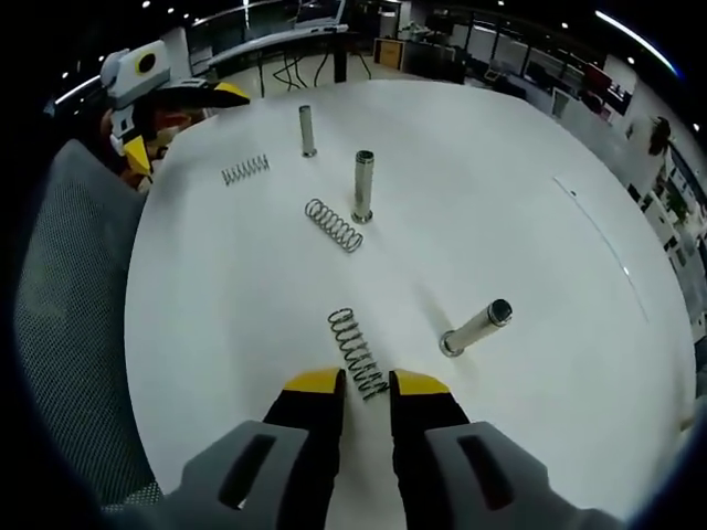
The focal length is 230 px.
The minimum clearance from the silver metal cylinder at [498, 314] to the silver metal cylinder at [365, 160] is 10.2 centimetres.
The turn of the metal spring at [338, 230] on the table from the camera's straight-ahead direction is 42°.
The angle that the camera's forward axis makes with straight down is 32°.
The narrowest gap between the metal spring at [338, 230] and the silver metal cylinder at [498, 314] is 8.5 centimetres.
